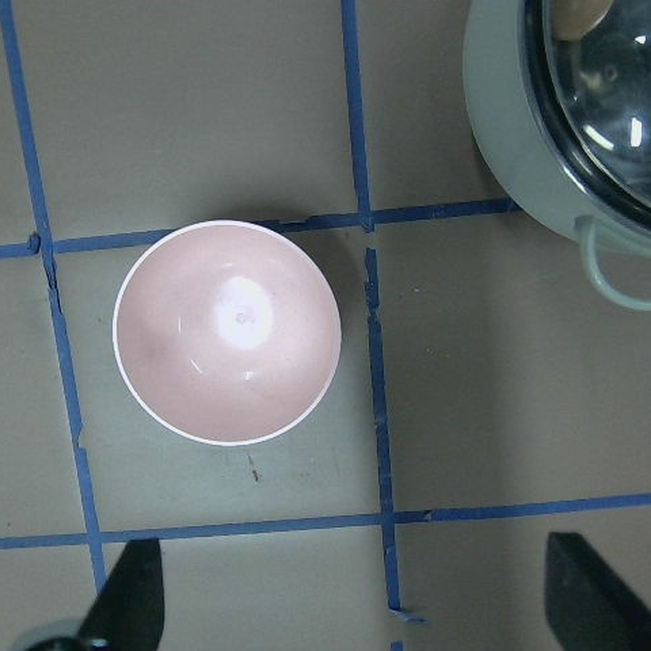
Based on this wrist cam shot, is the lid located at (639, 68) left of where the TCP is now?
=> No
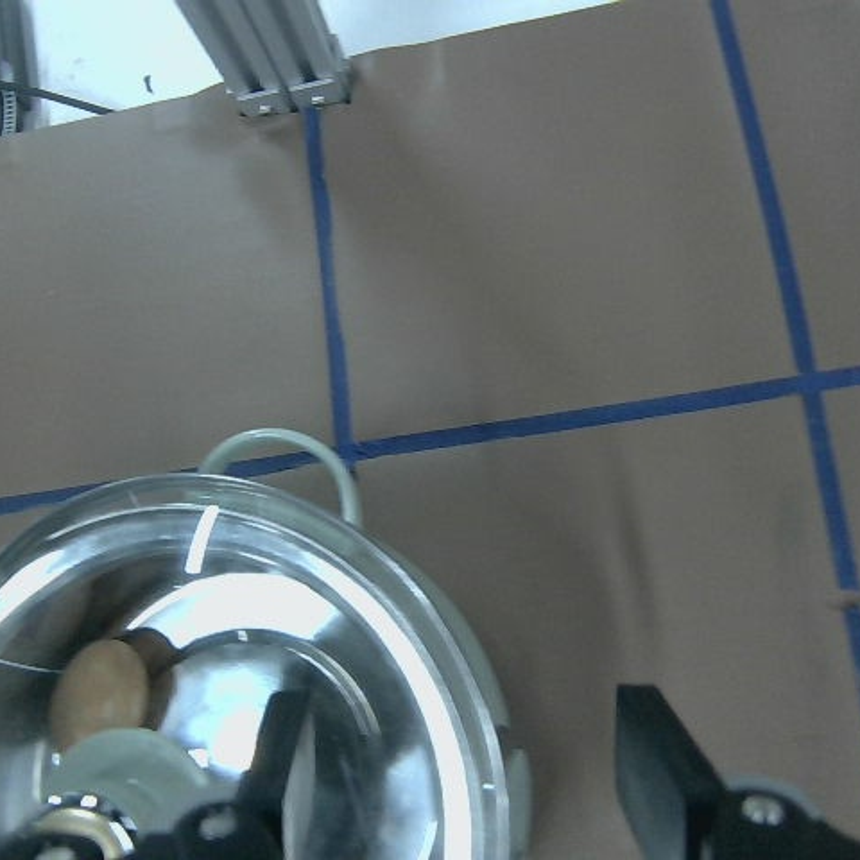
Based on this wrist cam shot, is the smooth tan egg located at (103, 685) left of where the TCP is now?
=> Yes
